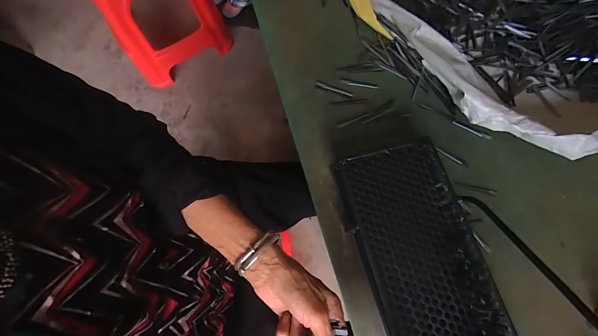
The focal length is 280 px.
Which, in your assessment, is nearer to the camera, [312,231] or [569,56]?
[569,56]

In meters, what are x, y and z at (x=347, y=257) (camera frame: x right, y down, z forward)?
(0.073, 0.134, 0.416)

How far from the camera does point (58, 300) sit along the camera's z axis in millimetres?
199

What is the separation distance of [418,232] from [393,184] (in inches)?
2.81

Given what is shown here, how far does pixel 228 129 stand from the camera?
3.689ft

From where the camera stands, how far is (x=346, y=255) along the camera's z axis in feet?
1.365

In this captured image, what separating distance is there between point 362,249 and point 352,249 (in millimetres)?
48

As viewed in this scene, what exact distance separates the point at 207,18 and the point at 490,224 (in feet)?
3.830

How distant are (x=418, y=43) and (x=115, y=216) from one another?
19.83 inches

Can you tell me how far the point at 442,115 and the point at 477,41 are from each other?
0.570 ft

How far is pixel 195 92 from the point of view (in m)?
1.166

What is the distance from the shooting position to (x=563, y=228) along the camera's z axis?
0.437 m

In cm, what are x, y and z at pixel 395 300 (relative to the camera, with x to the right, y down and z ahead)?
(12.0, 16.5, 34.7)

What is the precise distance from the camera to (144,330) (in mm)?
267

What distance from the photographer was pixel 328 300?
0.978ft

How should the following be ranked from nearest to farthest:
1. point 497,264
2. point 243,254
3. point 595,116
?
point 243,254 → point 497,264 → point 595,116

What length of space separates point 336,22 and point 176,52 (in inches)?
30.46

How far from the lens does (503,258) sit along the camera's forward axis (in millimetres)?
416

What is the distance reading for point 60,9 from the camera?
1410 millimetres

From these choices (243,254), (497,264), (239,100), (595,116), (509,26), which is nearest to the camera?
(243,254)

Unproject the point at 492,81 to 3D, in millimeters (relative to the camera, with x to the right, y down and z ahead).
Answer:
(343, -154, 494)

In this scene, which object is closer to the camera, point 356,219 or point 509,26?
point 356,219
